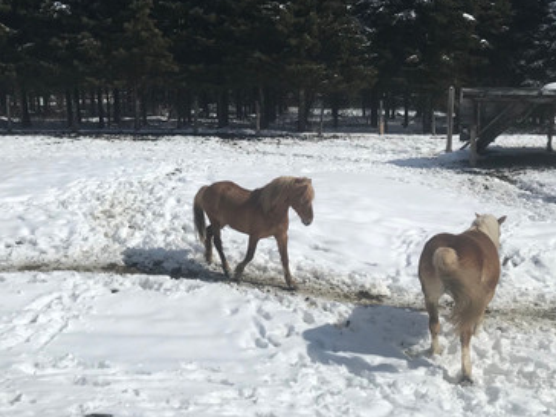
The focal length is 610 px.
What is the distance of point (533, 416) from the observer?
213 inches

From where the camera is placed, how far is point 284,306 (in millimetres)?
8283

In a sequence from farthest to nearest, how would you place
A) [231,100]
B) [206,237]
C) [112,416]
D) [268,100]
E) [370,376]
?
[231,100] → [268,100] → [206,237] → [370,376] → [112,416]

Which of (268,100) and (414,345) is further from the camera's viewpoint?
(268,100)

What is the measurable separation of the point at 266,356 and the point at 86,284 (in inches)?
139

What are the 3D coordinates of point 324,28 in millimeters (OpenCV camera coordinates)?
(2625, -10212, 34152)

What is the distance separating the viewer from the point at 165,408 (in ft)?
17.7

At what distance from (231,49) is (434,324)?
98.8ft

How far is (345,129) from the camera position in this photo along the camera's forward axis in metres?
41.3

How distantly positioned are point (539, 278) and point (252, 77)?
2718cm

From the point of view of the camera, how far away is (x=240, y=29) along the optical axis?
33.6m

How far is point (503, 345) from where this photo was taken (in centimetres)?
704

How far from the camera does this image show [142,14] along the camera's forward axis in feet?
112

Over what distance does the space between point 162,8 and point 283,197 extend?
102 ft

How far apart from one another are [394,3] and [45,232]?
1196 inches

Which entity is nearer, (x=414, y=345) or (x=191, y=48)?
(x=414, y=345)

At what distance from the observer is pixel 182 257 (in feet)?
34.9

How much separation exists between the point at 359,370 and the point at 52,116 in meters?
47.8

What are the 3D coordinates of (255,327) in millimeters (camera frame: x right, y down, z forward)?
(-277, 1452, 7570)

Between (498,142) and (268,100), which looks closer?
(498,142)

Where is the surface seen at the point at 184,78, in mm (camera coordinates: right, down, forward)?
(-5654, -7808, 36124)

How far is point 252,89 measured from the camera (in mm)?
41008

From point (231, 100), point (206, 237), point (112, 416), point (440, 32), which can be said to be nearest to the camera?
point (112, 416)
